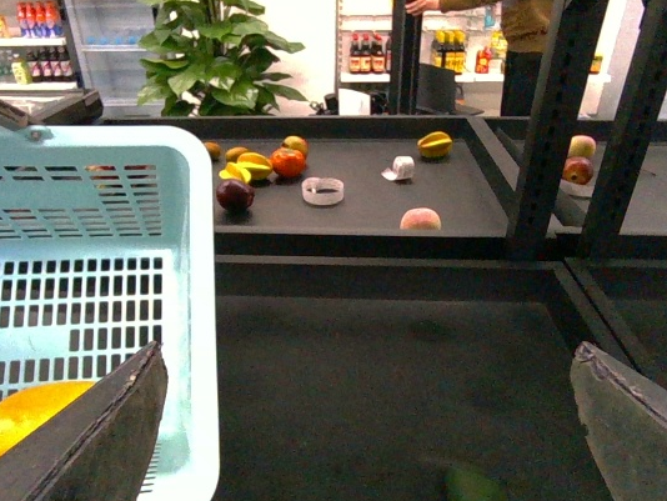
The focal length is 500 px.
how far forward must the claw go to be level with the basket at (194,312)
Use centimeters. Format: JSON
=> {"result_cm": 19.8}
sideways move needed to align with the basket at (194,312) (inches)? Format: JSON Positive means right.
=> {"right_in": -3.7}
